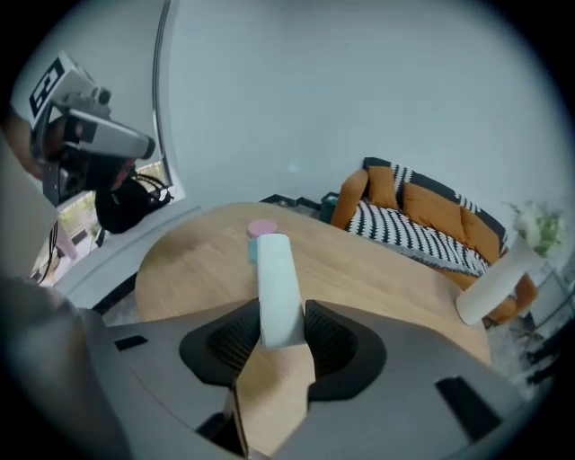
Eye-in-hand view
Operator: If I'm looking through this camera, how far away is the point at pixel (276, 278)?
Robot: 11.1 cm, roughly.
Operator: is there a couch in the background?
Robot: yes, there is
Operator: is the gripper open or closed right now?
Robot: it's closed around a white object.
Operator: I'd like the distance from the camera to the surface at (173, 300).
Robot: 20.3 cm from the camera.
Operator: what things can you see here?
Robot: a wooden table, a sofa with cushions, a white vase with flowers, a white object in the gripper, a pink and blue item, another gripper device
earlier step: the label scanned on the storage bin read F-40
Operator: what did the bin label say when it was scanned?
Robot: F-40
